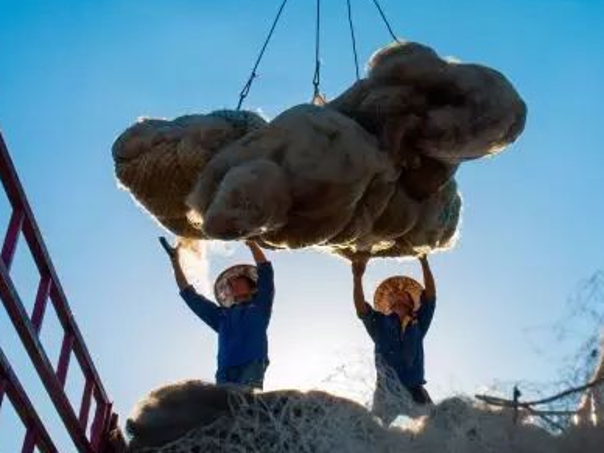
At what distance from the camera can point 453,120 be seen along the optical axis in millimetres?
3739

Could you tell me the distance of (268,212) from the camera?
3497 millimetres

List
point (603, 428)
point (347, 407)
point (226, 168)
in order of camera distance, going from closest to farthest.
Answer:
point (603, 428), point (347, 407), point (226, 168)

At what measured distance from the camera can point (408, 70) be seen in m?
3.80

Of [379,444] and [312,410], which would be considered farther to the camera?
[312,410]

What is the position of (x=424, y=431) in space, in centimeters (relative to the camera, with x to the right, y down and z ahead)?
(22, 36, 220)

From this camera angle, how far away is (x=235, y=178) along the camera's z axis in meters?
3.46

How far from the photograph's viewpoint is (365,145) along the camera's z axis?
12.0 feet

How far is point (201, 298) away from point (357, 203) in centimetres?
180

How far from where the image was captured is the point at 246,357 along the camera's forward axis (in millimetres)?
5150

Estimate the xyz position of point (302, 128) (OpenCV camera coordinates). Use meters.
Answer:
(0.00, -0.29, 3.63)

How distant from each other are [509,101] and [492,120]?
0.09 meters

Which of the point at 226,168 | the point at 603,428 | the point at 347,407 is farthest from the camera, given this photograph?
the point at 226,168

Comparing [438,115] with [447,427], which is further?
[438,115]

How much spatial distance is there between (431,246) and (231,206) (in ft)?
3.65

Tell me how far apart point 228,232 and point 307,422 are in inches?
31.7

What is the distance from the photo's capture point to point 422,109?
3812mm

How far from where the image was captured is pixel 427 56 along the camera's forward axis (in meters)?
3.83

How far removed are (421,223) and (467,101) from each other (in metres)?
0.56

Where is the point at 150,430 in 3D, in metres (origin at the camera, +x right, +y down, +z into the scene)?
(-0.51, 0.68, 4.20)

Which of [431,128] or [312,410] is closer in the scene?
[312,410]

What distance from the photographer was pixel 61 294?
16.3ft

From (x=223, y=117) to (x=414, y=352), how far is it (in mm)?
1673
